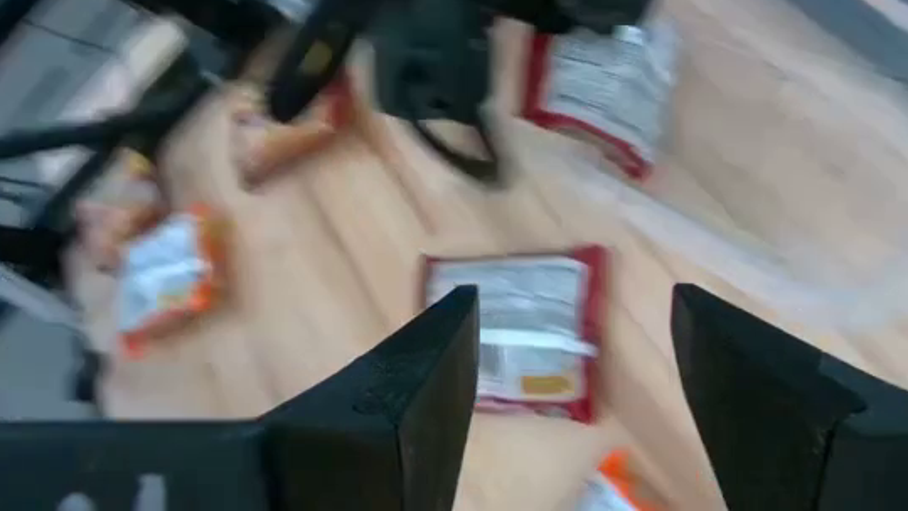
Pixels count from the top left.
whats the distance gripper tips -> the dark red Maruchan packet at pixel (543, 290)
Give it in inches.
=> 10.5
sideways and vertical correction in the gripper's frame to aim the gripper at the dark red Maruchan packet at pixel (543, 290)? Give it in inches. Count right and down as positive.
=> -0.1, 5.0
